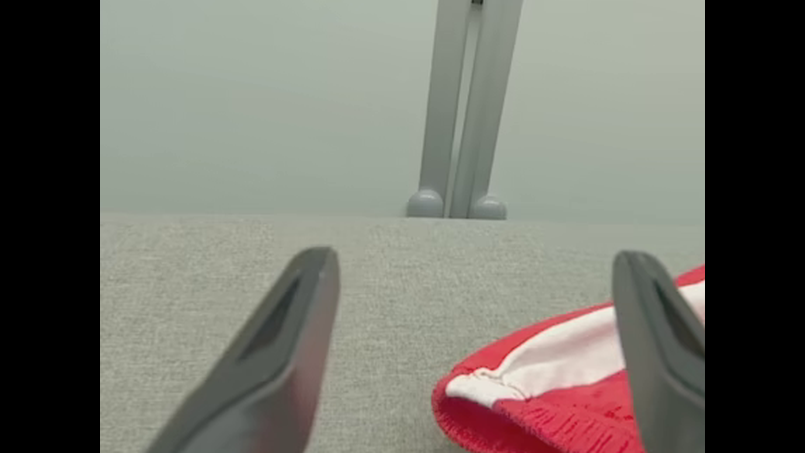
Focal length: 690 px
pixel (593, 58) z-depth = 27.1 inches.
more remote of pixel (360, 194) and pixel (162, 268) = Pixel (360, 194).
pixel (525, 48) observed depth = 26.7 inches.
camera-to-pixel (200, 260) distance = 14.3 inches.
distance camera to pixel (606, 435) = 7.8 inches.
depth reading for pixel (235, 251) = 14.7 inches.
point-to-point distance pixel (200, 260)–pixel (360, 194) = 15.6 inches.
